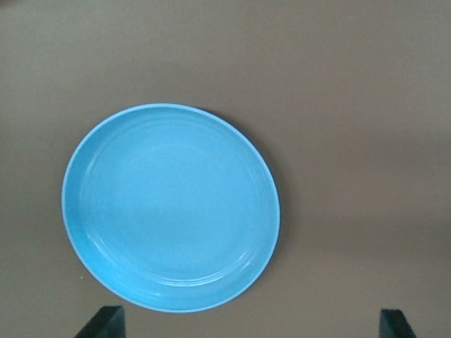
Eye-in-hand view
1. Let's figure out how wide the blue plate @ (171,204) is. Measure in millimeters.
200 mm
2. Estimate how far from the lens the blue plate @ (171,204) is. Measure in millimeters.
412 mm
